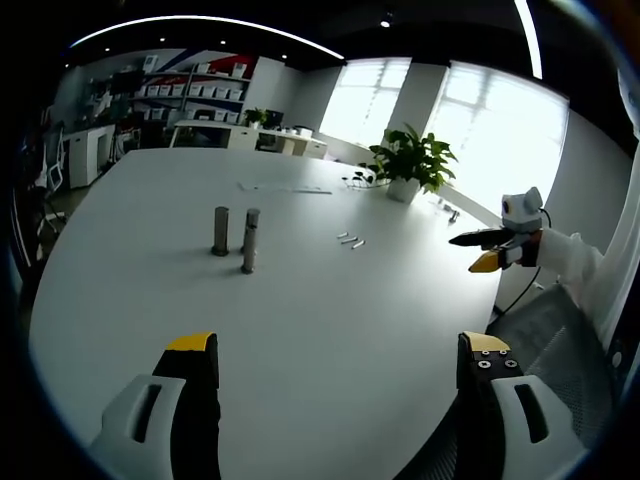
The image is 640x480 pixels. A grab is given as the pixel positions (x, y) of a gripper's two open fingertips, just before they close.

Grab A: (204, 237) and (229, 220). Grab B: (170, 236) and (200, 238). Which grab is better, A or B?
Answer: A

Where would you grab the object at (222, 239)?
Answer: [[206, 229], [235, 230]]

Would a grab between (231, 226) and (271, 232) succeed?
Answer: Yes

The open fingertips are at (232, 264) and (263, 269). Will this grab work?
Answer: No

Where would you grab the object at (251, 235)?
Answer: [[236, 236], [264, 239]]

